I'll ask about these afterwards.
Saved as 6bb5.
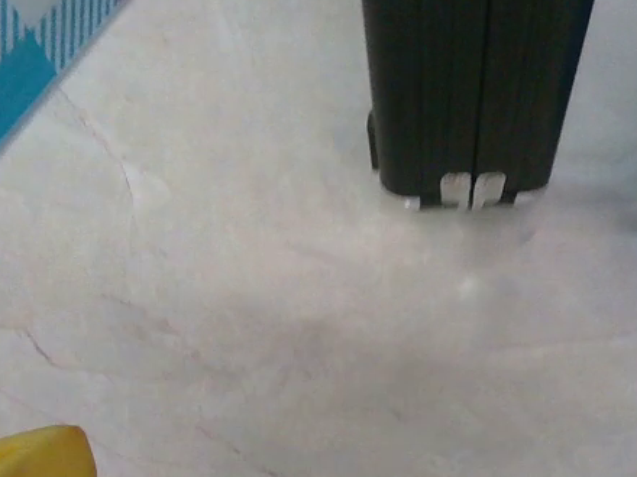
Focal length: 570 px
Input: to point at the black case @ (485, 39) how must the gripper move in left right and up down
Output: 31 mm to the right / 54 mm up.
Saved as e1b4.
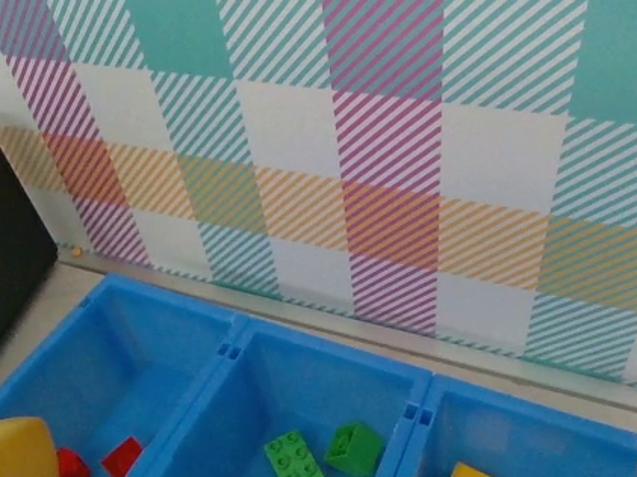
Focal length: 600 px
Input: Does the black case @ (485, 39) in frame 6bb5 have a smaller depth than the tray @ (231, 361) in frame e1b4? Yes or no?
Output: Yes.
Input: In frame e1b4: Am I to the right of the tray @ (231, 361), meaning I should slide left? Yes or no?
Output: Yes.
